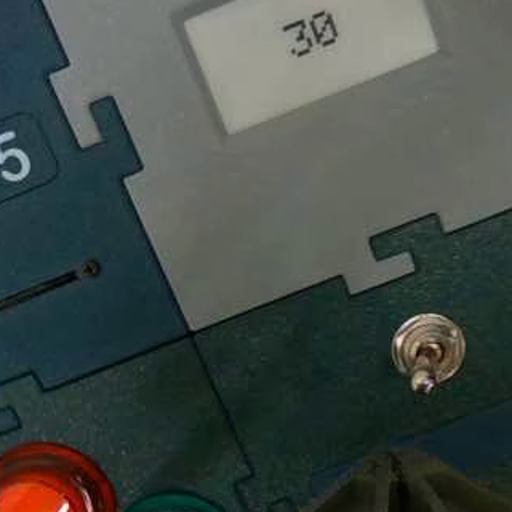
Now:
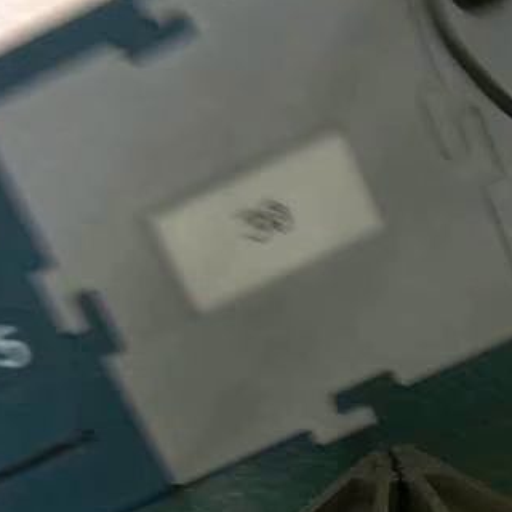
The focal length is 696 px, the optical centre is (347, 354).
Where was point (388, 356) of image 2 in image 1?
[435, 200]
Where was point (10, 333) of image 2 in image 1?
[9, 139]
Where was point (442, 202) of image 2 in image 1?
[505, 23]
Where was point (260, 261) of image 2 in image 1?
[299, 78]
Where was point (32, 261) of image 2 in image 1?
[42, 58]
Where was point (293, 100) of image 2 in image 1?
out of view
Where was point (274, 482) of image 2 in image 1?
[297, 333]
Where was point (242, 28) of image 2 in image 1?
out of view
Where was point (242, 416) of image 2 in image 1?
[267, 256]
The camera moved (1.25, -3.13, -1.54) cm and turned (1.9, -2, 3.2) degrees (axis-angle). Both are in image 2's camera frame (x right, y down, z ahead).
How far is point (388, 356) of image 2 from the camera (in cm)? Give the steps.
Match in image 1: (435, 200)
Lens distortion: small
With the camera's turn undone = (435, 200) rotated by (-1.9, 2, -3.2) degrees = (451, 218)
Disparity in y = 218 - 356 = -138 px
Pixels from centre = 218 - 354 = -136 px
Depth = (focal length * move down - pixels from centre * move ahead) / disparity = (696 * (-3.13) - (-136) * (-1.54)) / (-138) = (-2178.48 - 209.44) / (-138) = -2387.92 / (-138) = 17.3 cm
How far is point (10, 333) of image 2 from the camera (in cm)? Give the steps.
Match in image 1: (9, 139)
Lens distortion: small
With the camera's turn undone = (9, 139) rotated by (-1.9, 2, -3.2) degrees = (31, 185)
Disparity in y = 185 - 333 = -148 px
Pixels from centre = 185 - 354 = -169 px
Depth = (focal length * move down - pixels from centre * move ahead) / disparity = (696 * (-3.13) - (-169) * (-1.54)) / (-148) = (-2178.48 - 260.26) / (-148) = -2438.74 / (-148) = 16.5 cm
